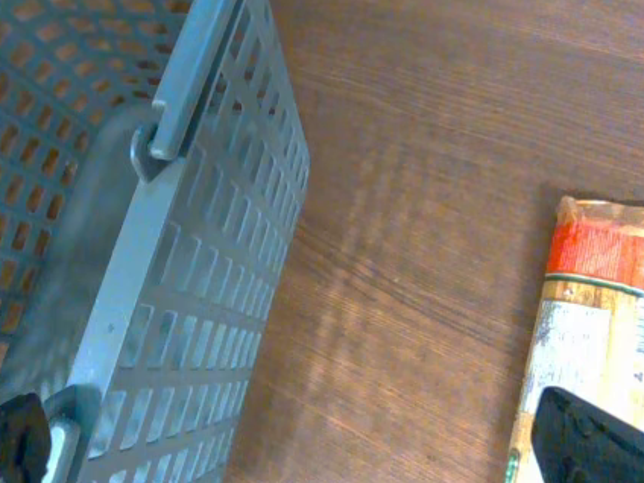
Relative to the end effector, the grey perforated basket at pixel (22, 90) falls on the left.
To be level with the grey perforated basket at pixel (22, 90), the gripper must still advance 343 millimeters.
